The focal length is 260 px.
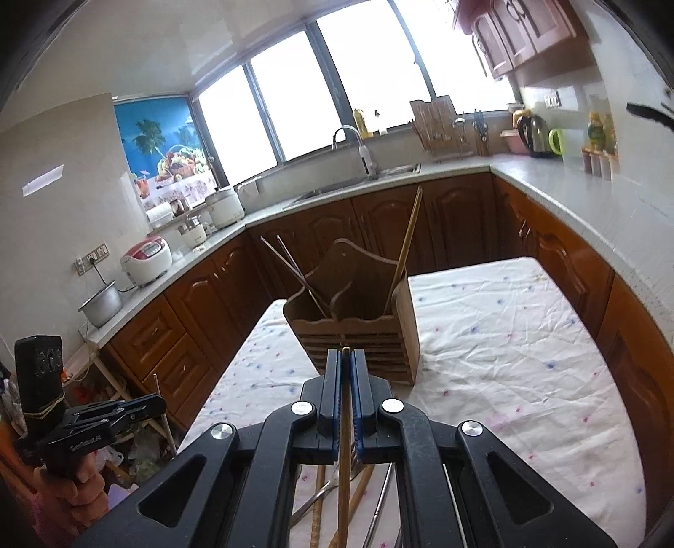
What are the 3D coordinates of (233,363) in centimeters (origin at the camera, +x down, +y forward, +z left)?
(13.9, 43.7, 20.1)

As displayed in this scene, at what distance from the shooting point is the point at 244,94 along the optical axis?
5.027 feet

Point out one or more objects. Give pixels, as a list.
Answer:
- wooden chopstick [346,426]

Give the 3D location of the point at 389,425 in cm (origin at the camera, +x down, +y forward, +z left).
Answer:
(4.3, 7.2, -1.5)

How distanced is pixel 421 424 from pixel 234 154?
91.53 inches

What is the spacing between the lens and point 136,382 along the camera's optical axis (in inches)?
29.07

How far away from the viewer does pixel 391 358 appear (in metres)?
0.276

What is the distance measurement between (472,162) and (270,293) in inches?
56.57

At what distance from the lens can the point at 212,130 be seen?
1.742 m

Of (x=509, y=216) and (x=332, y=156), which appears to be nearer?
(x=509, y=216)

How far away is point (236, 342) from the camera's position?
1.352 meters

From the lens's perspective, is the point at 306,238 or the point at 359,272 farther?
the point at 306,238

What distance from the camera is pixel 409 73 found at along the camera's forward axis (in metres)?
1.223

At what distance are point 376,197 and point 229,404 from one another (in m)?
1.027

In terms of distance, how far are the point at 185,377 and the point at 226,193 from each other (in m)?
1.225

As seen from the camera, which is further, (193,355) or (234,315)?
(234,315)

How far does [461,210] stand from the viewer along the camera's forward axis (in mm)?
1014

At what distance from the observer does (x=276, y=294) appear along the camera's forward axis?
174.5 centimetres
